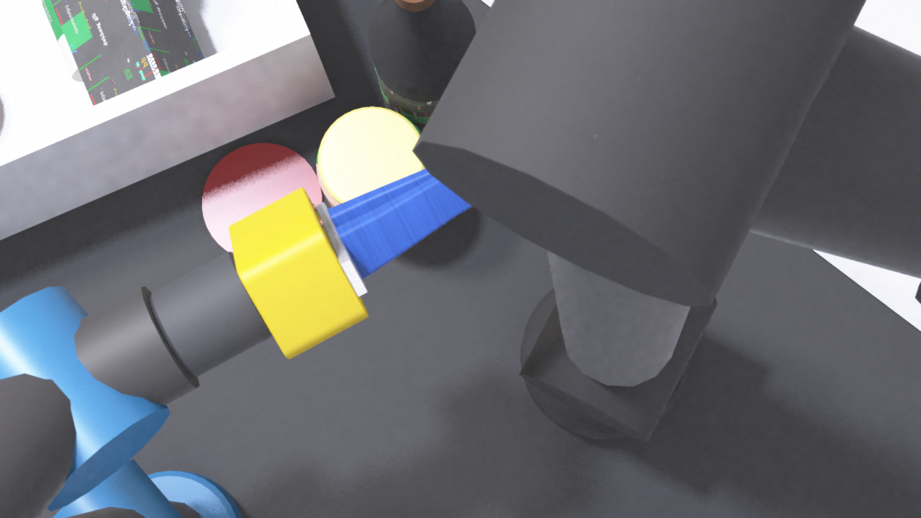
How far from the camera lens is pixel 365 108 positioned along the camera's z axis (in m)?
1.064

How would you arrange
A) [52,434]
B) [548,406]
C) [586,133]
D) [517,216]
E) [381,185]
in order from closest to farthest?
[586,133]
[517,216]
[52,434]
[381,185]
[548,406]

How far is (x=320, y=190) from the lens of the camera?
1.184 meters

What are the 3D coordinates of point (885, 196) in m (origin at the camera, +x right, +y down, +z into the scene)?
(0.139, -0.021, 0.473)

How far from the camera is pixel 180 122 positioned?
1.098 meters

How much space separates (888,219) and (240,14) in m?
0.819

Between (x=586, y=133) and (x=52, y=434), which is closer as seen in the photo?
(x=586, y=133)

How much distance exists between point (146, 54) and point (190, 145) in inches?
3.92

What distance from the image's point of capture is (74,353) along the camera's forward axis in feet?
2.504

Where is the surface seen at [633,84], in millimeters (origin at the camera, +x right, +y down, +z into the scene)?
(47, -47, 389)

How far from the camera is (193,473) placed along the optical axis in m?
1.150

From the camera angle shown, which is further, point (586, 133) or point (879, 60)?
point (879, 60)

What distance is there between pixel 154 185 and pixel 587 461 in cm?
42.0

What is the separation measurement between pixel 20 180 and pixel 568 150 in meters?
0.770

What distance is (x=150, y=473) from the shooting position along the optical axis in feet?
3.790

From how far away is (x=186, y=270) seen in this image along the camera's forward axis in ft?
3.872

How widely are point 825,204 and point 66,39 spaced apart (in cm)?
79.6

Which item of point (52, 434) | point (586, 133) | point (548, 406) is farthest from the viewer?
point (548, 406)

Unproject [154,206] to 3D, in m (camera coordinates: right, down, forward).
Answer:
(-0.253, -0.044, 1.189)

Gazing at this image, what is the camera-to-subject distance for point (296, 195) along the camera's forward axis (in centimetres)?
82.0

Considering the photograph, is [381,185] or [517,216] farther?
[381,185]

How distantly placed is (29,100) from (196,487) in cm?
35.6

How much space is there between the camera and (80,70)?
3.654 ft
